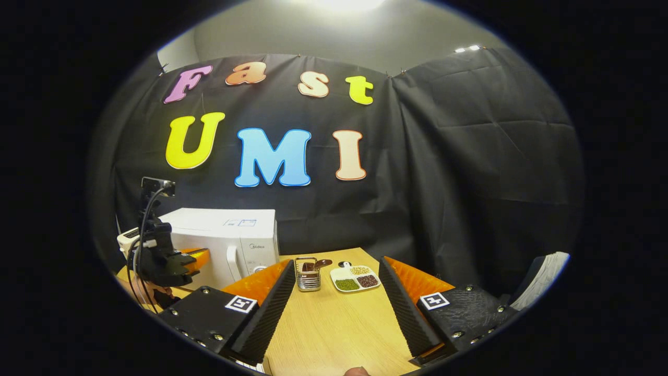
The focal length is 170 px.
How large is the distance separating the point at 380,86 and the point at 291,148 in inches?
30.34

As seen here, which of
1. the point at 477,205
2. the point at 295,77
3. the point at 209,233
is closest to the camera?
the point at 209,233

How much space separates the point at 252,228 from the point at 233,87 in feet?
2.605

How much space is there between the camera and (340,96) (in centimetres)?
76.8

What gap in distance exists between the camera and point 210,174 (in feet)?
1.847

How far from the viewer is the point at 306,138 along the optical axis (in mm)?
706

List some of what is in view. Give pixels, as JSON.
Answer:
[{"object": "little wire basket", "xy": [308, 273]}]

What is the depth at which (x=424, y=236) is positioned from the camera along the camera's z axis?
0.748m

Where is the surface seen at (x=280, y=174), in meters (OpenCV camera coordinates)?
(-0.228, -0.083, 0.670)

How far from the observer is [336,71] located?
2.510 ft

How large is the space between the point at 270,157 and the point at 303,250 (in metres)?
0.480

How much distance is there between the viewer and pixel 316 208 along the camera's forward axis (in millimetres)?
719

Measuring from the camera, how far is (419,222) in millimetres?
783

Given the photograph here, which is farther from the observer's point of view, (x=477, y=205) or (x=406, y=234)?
(x=406, y=234)

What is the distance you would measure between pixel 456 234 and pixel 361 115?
2.765ft

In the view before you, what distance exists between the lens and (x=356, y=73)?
2.664ft

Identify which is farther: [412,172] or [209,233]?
[412,172]

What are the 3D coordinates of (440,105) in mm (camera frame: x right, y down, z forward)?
(563, -518, 646)
